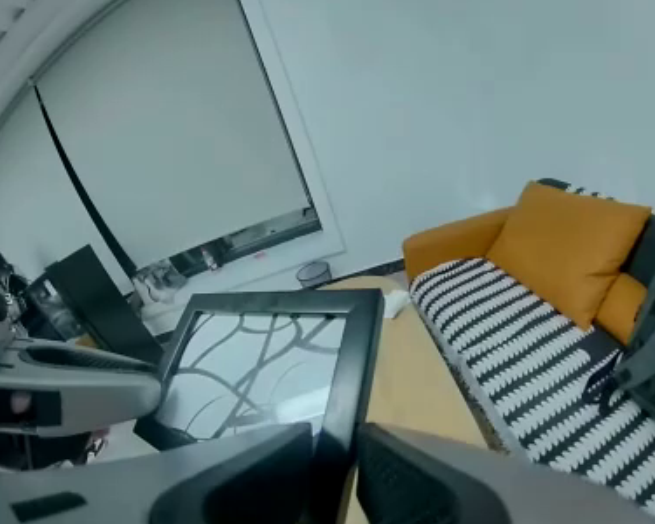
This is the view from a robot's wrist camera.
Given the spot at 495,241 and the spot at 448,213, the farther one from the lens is the spot at 448,213.
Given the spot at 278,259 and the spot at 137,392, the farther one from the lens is the spot at 278,259.
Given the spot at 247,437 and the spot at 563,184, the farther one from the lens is the spot at 563,184.
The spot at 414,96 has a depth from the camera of 1409 mm.
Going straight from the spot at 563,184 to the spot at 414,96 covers 991 mm.
